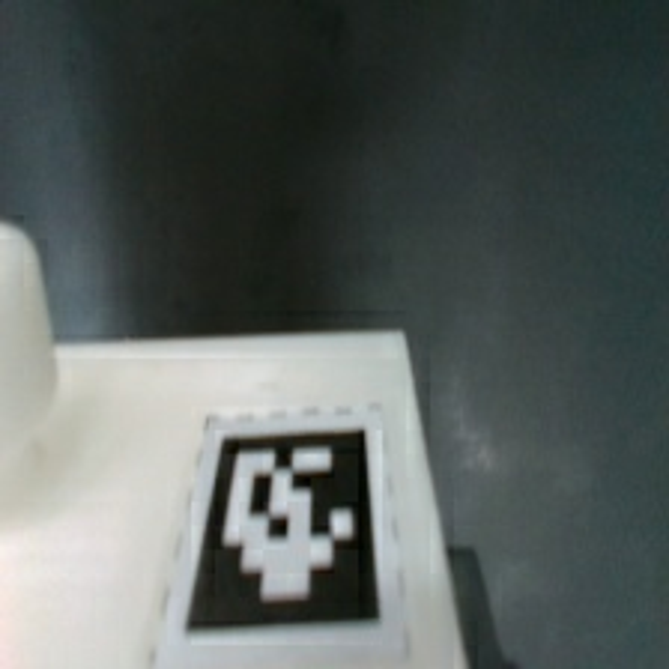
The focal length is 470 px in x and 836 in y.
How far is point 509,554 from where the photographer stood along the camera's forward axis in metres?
0.153

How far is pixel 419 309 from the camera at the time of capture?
0.135m

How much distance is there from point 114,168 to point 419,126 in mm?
81

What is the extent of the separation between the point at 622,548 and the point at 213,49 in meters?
0.150

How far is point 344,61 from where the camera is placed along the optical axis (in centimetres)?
12.0

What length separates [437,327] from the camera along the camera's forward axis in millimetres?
136

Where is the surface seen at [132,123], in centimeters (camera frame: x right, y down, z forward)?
(-5.4, -3.0, 12.4)

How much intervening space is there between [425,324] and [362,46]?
4.7cm

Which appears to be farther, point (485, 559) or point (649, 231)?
point (485, 559)

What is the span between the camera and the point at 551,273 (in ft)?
0.434

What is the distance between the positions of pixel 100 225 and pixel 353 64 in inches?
2.90

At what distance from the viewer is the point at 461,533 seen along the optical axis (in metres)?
0.152

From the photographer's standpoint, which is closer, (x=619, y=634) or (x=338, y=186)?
(x=338, y=186)

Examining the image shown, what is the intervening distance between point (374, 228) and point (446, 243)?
2.0 cm

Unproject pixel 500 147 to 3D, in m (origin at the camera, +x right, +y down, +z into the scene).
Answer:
(0.043, -0.027, 0.125)

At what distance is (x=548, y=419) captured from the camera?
14.2cm

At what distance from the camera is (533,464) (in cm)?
14.6

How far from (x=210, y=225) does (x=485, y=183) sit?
75 mm

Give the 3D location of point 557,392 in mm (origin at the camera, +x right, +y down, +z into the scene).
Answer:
(65, 11, 140)

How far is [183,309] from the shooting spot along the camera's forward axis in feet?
0.444

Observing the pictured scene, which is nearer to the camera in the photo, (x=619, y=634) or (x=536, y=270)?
(x=536, y=270)
